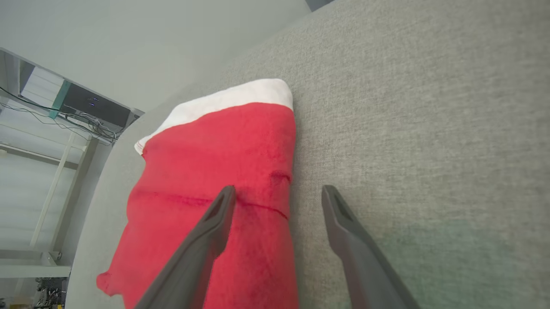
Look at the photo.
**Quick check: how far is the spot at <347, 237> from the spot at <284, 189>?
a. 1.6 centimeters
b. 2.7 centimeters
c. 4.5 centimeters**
c. 4.5 centimeters

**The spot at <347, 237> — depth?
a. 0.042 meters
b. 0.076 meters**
b. 0.076 meters

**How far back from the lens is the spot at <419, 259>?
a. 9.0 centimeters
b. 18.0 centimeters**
a. 9.0 centimeters

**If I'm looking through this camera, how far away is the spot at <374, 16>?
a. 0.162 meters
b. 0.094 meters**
a. 0.162 meters

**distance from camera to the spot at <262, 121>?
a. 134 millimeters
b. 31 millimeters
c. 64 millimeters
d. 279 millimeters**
a. 134 millimeters

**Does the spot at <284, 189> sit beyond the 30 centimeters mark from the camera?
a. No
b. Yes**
a. No

